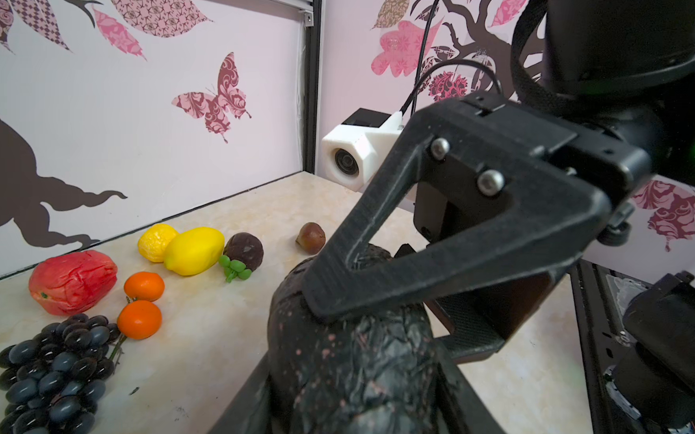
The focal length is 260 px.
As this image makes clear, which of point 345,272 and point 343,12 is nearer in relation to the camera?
point 345,272

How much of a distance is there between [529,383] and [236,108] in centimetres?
73.8

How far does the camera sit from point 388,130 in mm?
159

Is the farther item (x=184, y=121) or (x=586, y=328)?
(x=184, y=121)

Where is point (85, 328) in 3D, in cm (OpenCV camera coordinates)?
(-26.5, 10.6, 27.4)

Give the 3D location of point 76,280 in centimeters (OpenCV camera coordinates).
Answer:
(-31.8, 6.9, 31.6)

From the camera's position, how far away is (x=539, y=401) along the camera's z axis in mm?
311

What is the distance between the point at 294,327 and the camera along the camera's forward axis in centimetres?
7.6

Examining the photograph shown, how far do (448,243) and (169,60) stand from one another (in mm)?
635

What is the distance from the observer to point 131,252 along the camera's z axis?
17.35 inches

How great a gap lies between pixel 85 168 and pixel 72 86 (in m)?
0.120

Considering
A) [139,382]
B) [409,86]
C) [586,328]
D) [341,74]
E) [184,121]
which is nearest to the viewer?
[139,382]

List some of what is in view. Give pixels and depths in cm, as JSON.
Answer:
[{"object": "dark avocado", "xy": [350, 371], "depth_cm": 6.7}]

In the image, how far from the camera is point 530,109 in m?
0.096

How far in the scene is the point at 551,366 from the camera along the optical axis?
351mm

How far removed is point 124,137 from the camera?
482 mm

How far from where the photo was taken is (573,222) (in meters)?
0.066

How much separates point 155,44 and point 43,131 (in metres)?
0.218
